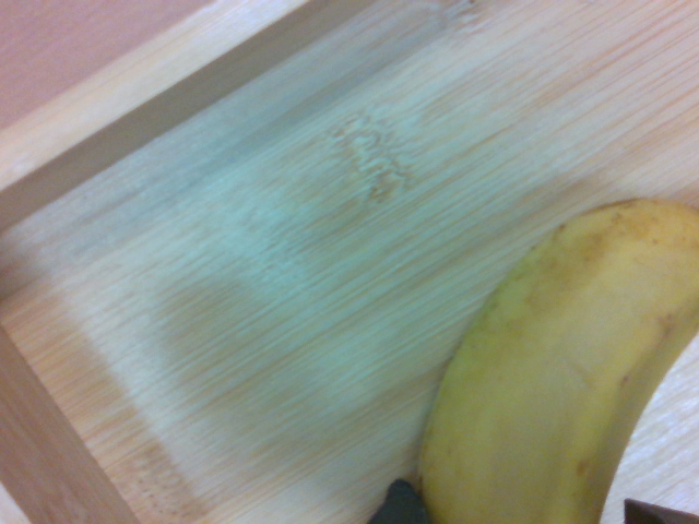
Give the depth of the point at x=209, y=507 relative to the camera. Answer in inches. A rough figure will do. Maybe 5in.
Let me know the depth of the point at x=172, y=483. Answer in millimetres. Roughly 123mm.
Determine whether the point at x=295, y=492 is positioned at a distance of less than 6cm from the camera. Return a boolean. False
